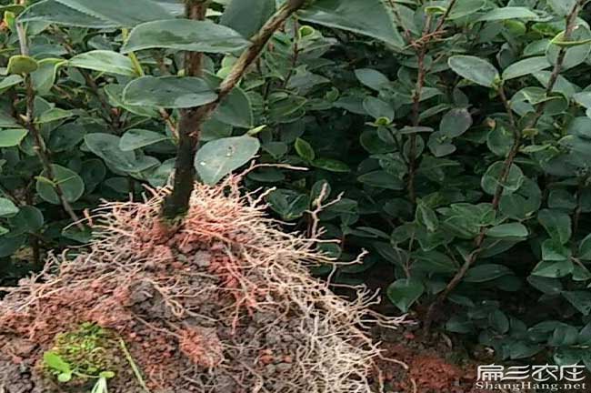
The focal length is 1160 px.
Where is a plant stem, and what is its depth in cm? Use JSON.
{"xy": [38, 135], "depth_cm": 89.4}
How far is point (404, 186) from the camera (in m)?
0.988
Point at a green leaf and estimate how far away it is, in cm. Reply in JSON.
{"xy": [185, 36], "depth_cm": 60.0}
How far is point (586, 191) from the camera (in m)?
0.956
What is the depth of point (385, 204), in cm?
100.1
